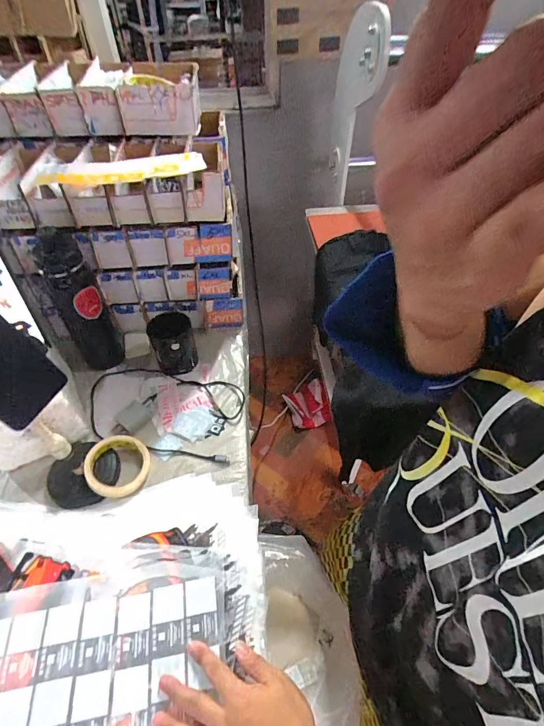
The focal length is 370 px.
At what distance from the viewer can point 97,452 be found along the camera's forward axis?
593 millimetres

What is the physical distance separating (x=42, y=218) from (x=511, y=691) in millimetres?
774

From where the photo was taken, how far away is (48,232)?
55.1cm

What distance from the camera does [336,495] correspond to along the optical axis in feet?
4.419

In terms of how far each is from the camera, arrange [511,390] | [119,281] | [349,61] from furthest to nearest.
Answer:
[349,61], [119,281], [511,390]

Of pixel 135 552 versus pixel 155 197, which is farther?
pixel 155 197

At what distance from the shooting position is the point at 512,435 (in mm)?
229

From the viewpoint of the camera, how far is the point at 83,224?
0.617 metres

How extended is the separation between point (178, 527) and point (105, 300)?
0.463m

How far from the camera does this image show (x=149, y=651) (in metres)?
0.434

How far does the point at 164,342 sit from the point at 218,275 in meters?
0.170

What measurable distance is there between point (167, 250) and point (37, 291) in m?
0.273

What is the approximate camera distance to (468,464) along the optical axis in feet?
0.886

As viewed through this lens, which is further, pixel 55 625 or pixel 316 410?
pixel 316 410

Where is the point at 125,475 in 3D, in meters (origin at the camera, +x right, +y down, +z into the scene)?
(-0.246, 0.188, 0.624)

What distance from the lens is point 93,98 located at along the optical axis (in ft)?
2.083

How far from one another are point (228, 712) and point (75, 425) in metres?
0.439

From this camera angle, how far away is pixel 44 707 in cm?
40.1

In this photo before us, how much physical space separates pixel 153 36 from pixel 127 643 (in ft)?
4.177

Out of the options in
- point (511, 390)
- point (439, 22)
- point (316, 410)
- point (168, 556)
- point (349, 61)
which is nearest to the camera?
point (439, 22)

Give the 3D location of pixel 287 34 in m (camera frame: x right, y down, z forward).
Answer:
(0.035, -0.737, 0.832)

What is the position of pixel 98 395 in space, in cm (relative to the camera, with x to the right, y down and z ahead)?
(-33.2, 6.2, 71.1)

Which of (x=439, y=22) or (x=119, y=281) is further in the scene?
(x=119, y=281)
